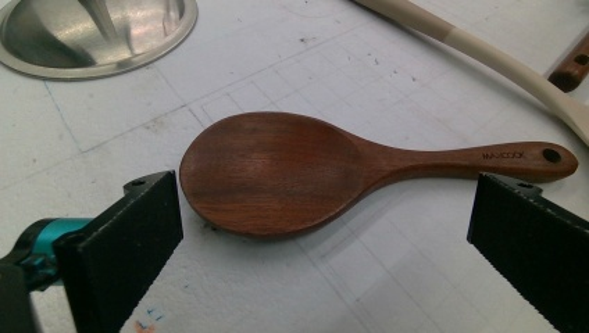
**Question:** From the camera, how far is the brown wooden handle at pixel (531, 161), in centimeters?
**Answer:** Approximately 16.4cm

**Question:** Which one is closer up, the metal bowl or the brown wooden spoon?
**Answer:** The brown wooden spoon

